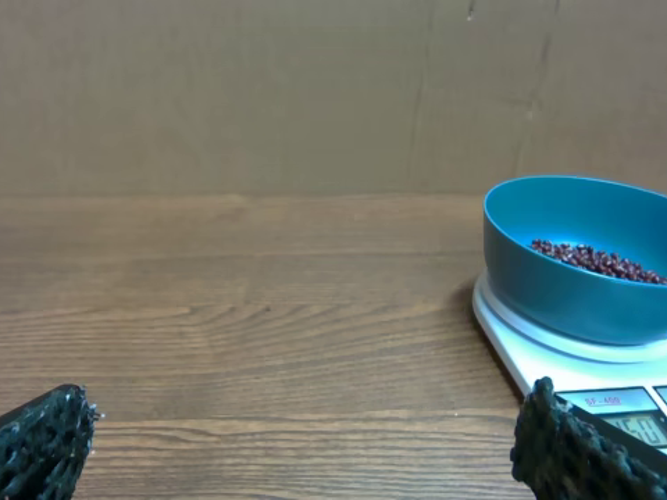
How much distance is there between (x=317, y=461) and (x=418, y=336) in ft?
0.460

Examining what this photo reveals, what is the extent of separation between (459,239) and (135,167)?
42.0 cm

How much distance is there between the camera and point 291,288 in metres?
0.424

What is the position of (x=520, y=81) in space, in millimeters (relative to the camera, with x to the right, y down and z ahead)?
(231, -210, 570)

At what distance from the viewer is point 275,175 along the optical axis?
605 mm

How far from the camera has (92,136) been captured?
55.8cm

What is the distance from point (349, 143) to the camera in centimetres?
59.2

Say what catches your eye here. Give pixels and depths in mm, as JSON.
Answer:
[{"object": "brown cardboard wall", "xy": [213, 96], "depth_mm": 547}]

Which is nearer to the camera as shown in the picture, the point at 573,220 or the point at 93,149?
the point at 573,220

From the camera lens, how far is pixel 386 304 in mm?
406

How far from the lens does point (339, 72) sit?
547 millimetres

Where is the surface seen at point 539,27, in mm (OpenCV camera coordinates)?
(242, -262, 540)

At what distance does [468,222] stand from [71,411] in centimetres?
52.0

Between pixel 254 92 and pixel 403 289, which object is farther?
pixel 254 92

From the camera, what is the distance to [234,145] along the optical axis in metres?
0.580

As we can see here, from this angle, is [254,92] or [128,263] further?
[254,92]

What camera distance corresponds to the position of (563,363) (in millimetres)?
316

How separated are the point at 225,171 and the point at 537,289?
0.425m
